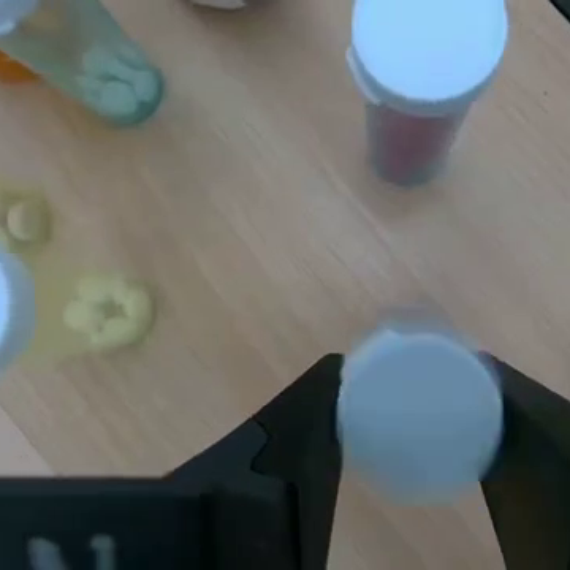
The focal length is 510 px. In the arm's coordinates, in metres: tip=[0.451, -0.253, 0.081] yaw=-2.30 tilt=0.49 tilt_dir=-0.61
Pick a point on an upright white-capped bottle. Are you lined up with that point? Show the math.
Upright white-capped bottle: pixel (418, 410)
Spot straight below the gripper: (408, 375)
Error right in the image ≈ 0.001 m
Error up in the image ≈ -0.004 m
Image right, in the arm's axes = (cos(yaw), sin(yaw)) = (cos(-2.30), sin(-2.30)) = (-0.666, -0.746)
Image up, in the arm's axes = (-sin(yaw), cos(yaw)) = (0.746, -0.666)
Move = error right × image right + error up × image up = 0.001 × (-0.666, -0.746) + (-0.004) × (0.746, -0.666) = (-0.004, 0.002) m
Goal = tip + move = (0.451, -0.253) + (-0.004, 0.002) = (0.447, -0.251) m
Length of the move = √((-0.004)² + 0.002²) = 0.004 m
Lined up (within 0.02 m)? 0.004 < 0.02, so yes
